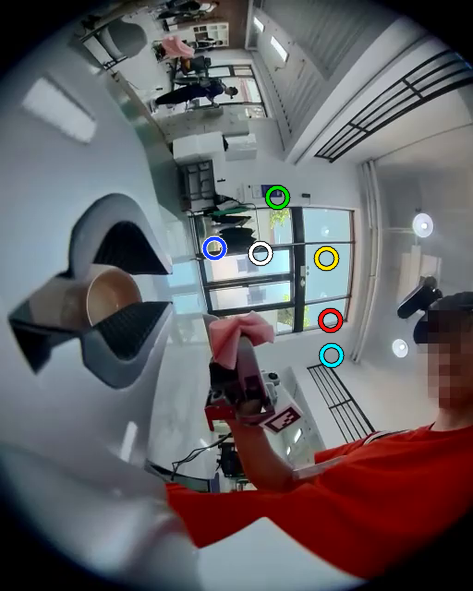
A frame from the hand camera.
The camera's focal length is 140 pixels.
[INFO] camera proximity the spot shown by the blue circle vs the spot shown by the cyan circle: spot shown by the blue circle
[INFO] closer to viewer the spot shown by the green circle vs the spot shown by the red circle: spot shown by the green circle
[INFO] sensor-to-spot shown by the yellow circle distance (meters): 3.58
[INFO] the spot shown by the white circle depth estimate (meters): 3.49
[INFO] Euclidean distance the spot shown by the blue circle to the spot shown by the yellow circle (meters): 3.15
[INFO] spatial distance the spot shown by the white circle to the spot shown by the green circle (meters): 1.42
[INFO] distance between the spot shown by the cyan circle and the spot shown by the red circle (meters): 1.43
